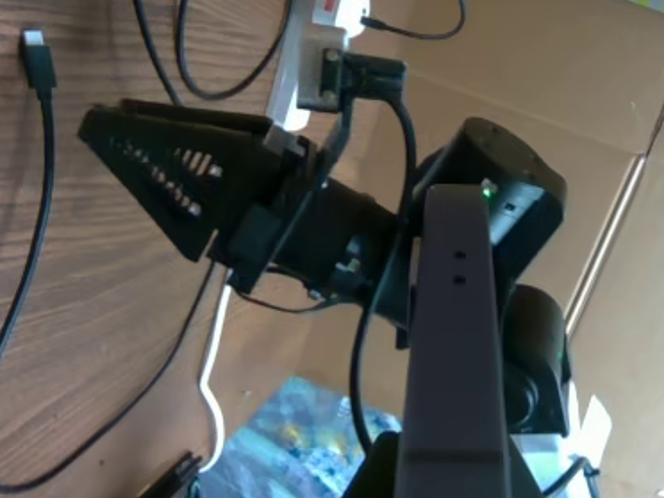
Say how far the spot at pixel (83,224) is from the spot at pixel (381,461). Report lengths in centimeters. 36.1
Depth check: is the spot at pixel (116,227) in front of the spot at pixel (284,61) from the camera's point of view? yes
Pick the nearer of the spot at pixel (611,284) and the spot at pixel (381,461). spot at pixel (381,461)
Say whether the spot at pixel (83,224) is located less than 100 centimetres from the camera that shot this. yes
